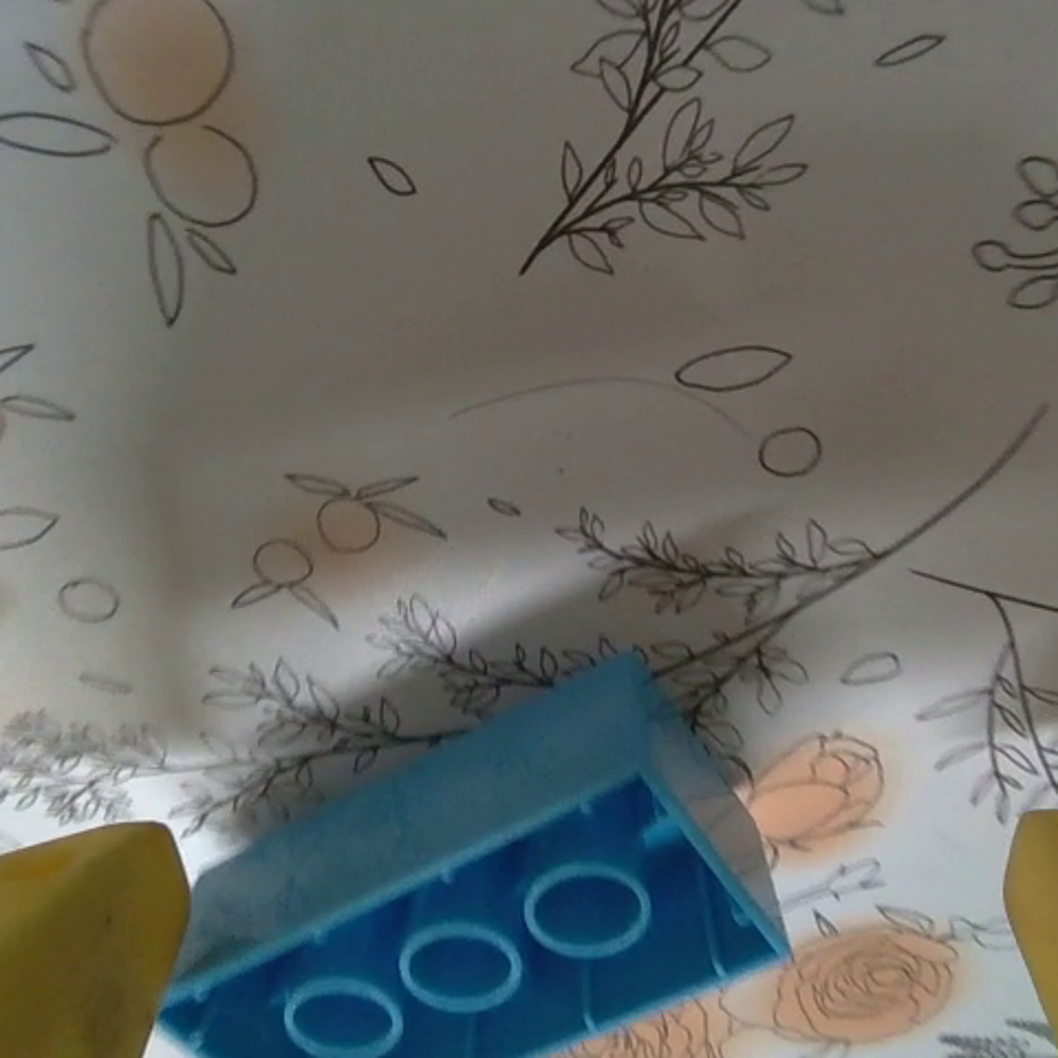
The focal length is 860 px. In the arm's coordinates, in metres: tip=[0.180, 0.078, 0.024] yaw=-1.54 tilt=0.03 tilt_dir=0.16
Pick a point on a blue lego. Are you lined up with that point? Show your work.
Blue lego: pixel (543, 882)
Going straight down, the gripper lands at: (597, 856)
Error right in the image ≈ -0.006 m
Error up in the image ≈ 0.002 m
Image right, in the arm's axes = (cos(yaw), sin(yaw)) = (cos(-1.54), sin(-1.54)) = (0.031, -1.000)
Image up, in the arm's axes = (-sin(yaw), cos(yaw)) = (1.000, 0.031)
Move = error right × image right + error up × image up = -0.006 × (0.031, -1.000) + 0.002 × (1.000, 0.031) = (0.002, 0.006) m
Goal = tip + move = (0.180, 0.078) + (0.002, 0.006) = (0.182, 0.084) m
Length of the move = √(0.002² + 0.006²) = 0.006 m
Lined up (within 0.02 m)? 0.006 < 0.02, so yes
